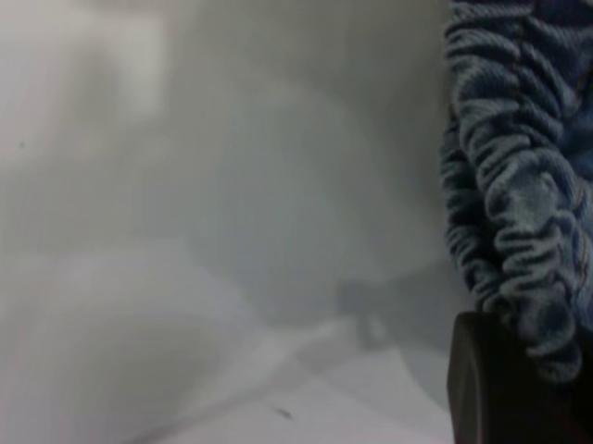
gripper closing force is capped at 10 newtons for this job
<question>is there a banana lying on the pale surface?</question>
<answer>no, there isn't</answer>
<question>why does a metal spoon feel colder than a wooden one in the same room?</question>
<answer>metal conducts heat away from your hand faster than wood does.</answer>
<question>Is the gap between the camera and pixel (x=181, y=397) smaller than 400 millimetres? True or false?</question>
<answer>true</answer>
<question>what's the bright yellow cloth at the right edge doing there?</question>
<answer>the cloth there is blue, not yellow</answer>
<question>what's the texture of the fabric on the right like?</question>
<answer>it's gathered into lots of wrinkled, bunched-up ruffles.</answer>
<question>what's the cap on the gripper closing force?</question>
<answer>10 newtons</answer>
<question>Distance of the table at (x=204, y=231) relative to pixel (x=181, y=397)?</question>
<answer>61 millimetres</answer>
